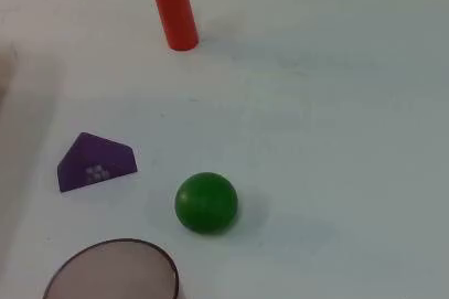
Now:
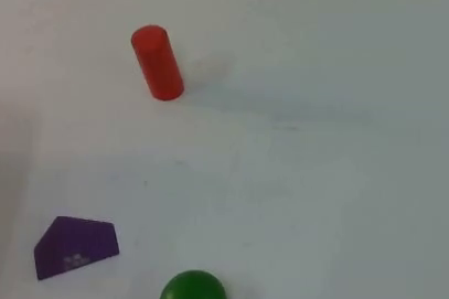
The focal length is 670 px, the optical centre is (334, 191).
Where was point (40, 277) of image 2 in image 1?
[62, 190]
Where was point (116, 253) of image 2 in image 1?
[134, 171]
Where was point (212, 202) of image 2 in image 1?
[224, 130]
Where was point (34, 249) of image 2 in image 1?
[57, 168]
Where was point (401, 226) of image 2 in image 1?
[400, 150]
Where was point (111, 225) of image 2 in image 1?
[130, 148]
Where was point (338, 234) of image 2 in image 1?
[341, 156]
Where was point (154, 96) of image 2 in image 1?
[171, 47]
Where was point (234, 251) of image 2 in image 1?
[244, 169]
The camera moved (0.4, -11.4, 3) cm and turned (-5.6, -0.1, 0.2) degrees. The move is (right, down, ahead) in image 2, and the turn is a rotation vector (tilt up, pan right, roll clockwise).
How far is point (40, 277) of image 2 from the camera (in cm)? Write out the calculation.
Same point in image 1: (62, 190)
Lens distortion: small
Without the rotation = (62, 190) rotated by (5.6, 0.1, -0.2) degrees = (62, 125)
Disparity in y = 125 - 277 = -152 px
Pixels from centre = 125 - 191 = -66 px
Depth = (focal length × move down - pixels from centre × move ahead) / disparity = (670 × (-11.4) - (-66) × 3) / (-152) = (-7638 - (-198)) / (-152) = -7440 / (-152) = 48.9 cm
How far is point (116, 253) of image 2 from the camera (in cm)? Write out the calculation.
Same point in image 1: (134, 171)
Lens distortion: small
Without the rotation = (134, 171) rotated by (5.6, 0.1, -0.2) degrees = (134, 106)
Disparity in y = 106 - 253 = -147 px
Pixels from centre = 106 - 191 = -85 px
Depth = (focal length × move down - pixels from centre × move ahead) / disparity = (670 × (-11.4) - (-85) × 3) / (-147) = (-7638 - (-255)) / (-147) = -7383 / (-147) = 50.2 cm
